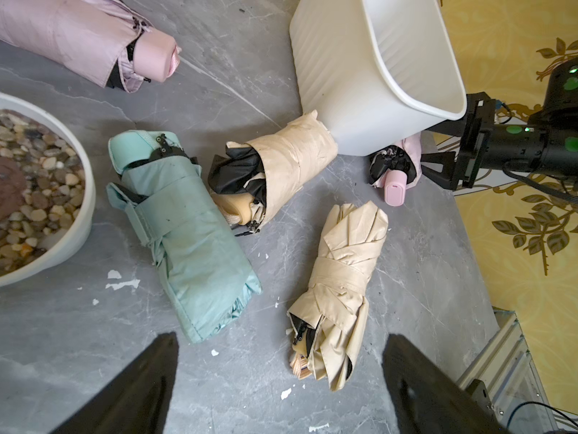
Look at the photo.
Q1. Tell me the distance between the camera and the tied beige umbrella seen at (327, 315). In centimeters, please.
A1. Roughly 23.4 centimetres.

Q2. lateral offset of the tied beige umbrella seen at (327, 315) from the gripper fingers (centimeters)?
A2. 4.9 centimetres to the right.

